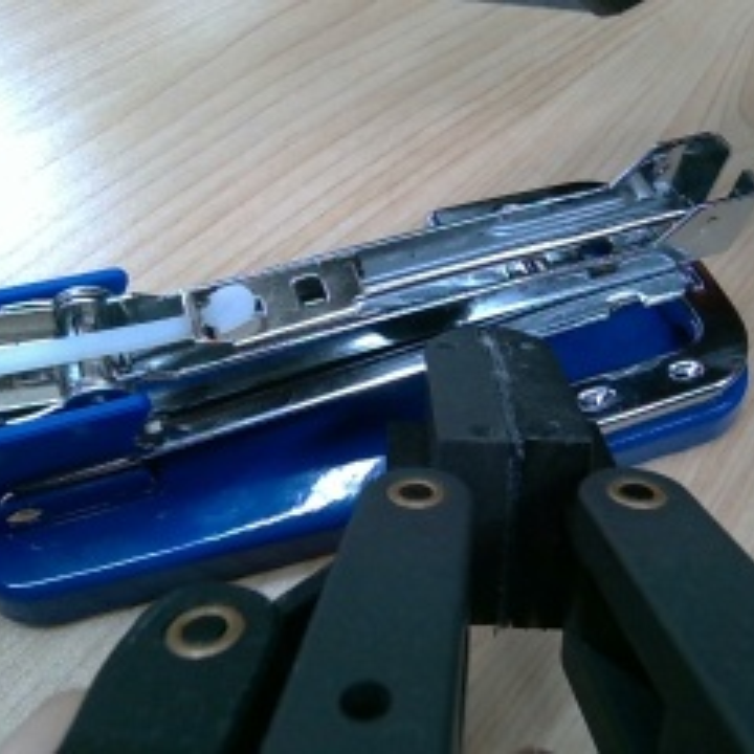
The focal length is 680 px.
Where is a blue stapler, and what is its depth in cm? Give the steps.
Pixel: (152, 428)
Opposite edges: (235, 281), (294, 558)
Size in the image = sqrt((294 - 235)^2 + (558 - 281)^2) = 283 px
Real size ≈ 4.3 cm
Distance = focal length * real size / size in the image = 680 * 4.3 / 283 = 10.3 cm
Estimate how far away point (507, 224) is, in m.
0.112
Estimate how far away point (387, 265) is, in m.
0.105
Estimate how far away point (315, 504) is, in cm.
10.5
